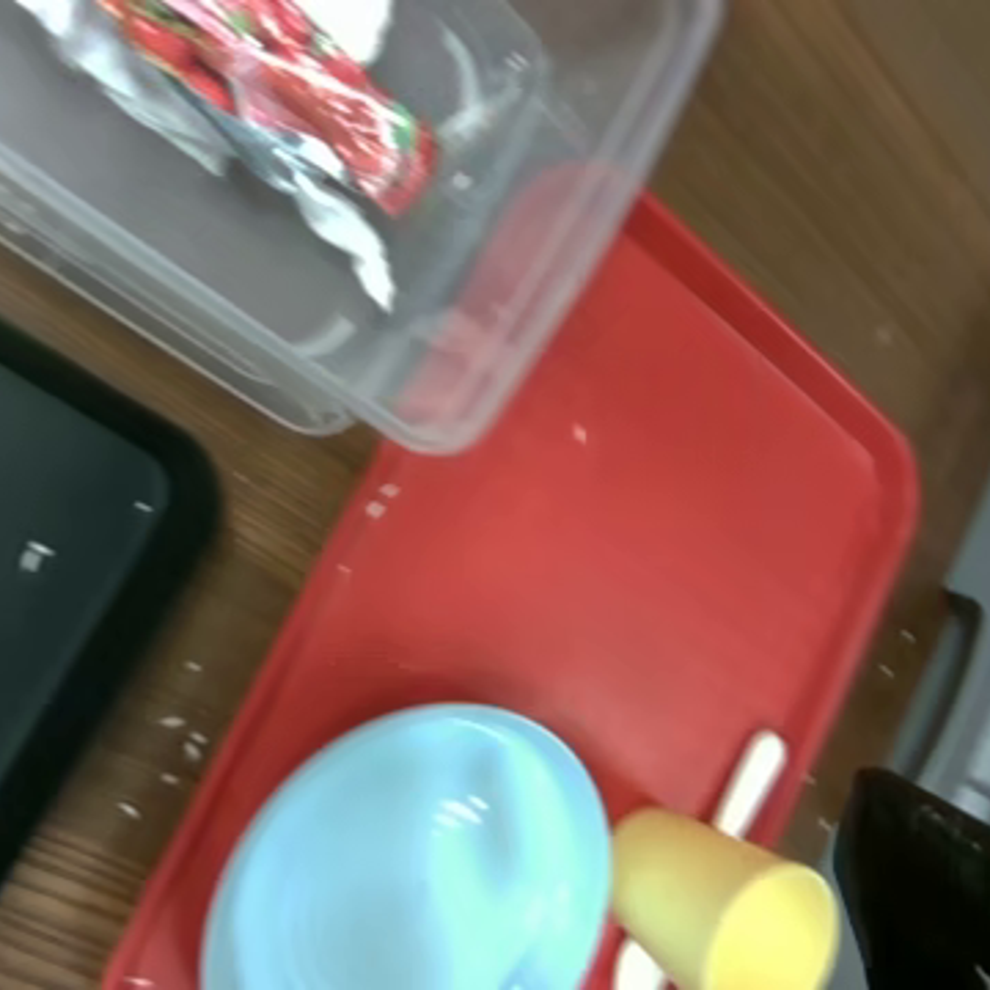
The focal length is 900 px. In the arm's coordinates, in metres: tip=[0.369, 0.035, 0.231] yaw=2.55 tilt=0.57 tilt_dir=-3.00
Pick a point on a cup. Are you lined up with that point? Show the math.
Cup: at (724, 908)
Spot straight below the gripper: (110, 535)
Error right in the picture ≈ 0.217 m
Error up in the picture ≈ -0.148 m
Picture right, in the arm's axes = (cos(yaw), sin(yaw)) = (cos(2.55), sin(2.55)) = (-0.830, 0.558)
Picture up, in the arm's axes = (-sin(yaw), cos(yaw)) = (-0.558, -0.830)
Move = error right · picture right + error up · picture up = 0.217 · (-0.830, 0.558) + (-0.148) · (-0.558, -0.830) = (-0.098, 0.244) m
New position = tip + move = (0.369, 0.035) + (-0.098, 0.244) = (0.271, 0.279) m
Length of the move = √((-0.098)² + 0.244²) = 0.263 m
Lined up (within 0.02 m)? 0.263 ≥ 0.02, so no
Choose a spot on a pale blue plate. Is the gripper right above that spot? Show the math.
Pale blue plate: at (419, 867)
Spot straight below the gripper: (110, 535)
Error right in the picture ≈ 0.123 m
Error up in the picture ≈ -0.149 m
Picture right, in the arm's axes = (cos(yaw), sin(yaw)) = (cos(2.55), sin(2.55)) = (-0.830, 0.558)
Picture up, in the arm's axes = (-sin(yaw), cos(yaw)) = (-0.558, -0.830)
Move = error right · picture right + error up · picture up = 0.123 · (-0.830, 0.558) + (-0.149) · (-0.558, -0.830) = (-0.019, 0.192) m
New position = tip + move = (0.369, 0.035) + (-0.019, 0.192) = (0.350, 0.227) m
Length of the move = √((-0.019)² + 0.192²) = 0.193 m
Lined up (within 0.02 m)? 0.193 ≥ 0.02, so no
